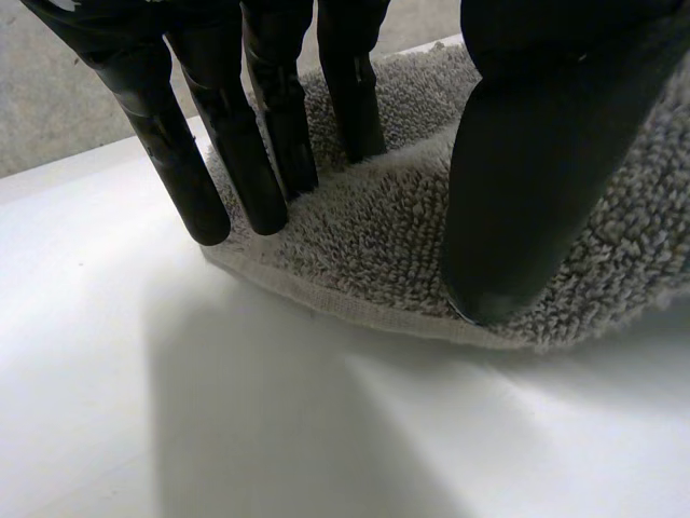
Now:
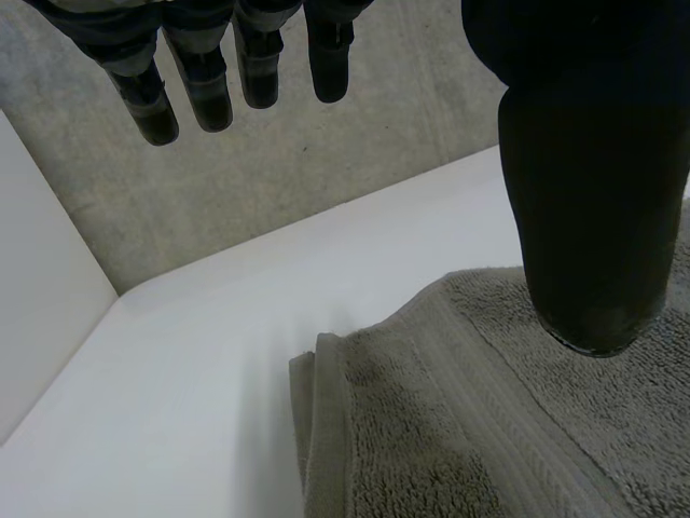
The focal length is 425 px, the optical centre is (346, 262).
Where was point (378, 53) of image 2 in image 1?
out of view
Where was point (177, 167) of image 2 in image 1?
out of view
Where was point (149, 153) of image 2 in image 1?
out of view
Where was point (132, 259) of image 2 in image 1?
out of view
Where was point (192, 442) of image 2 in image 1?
out of view
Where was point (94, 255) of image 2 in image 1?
out of view
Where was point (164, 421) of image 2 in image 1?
out of view
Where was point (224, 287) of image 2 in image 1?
out of view
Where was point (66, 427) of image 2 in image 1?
out of view
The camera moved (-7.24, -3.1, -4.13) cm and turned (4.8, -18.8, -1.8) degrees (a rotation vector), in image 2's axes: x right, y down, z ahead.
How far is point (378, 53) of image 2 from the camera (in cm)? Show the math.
In image 1: out of view, so can't triangulate
Depth: about 61.5 cm
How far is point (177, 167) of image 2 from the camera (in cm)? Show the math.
In image 1: out of view, so can't triangulate
Depth: about 62.4 cm
